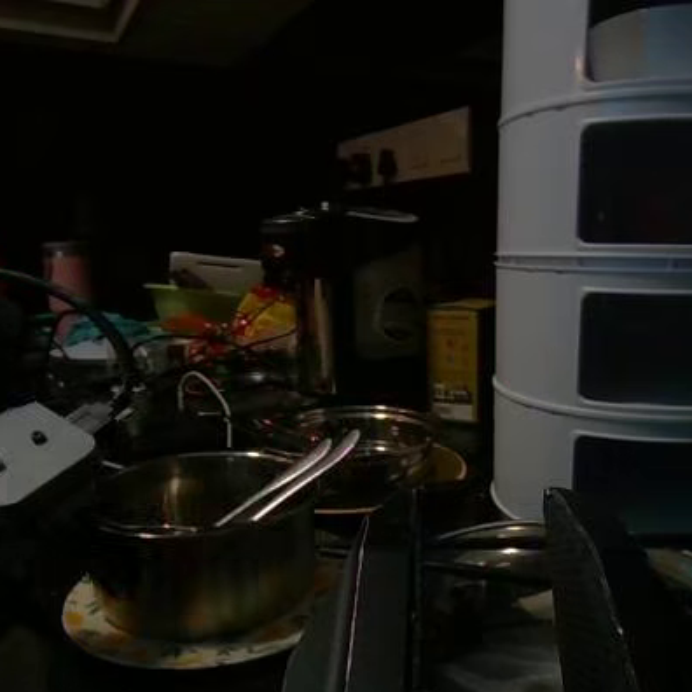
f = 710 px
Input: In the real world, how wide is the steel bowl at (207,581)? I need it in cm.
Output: 12.2 centimetres
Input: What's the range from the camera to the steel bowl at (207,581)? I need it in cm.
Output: 39.6 centimetres
